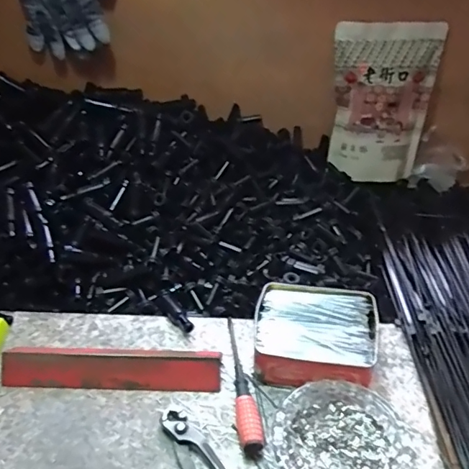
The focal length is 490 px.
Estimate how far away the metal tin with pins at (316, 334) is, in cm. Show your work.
Edge pixels: (253, 334), (378, 334)
Real span across the view ≈ 13.1 cm
Apparent span = 378 − 253 = 125 px
Distance = focal length × real span / apparent span = 490 × 13.1 / 125 = 51.4 cm
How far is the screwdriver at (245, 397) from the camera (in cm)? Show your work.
Edge pixels: (231, 319), (254, 458)
Real span across the view ≈ 14.5 cm
Apparent span = √((254 − 231)² + (458 − 319)²) = 141 px
Distance = focal length × real span / apparent span = 490 × 14.5 / 141 = 50.4 cm
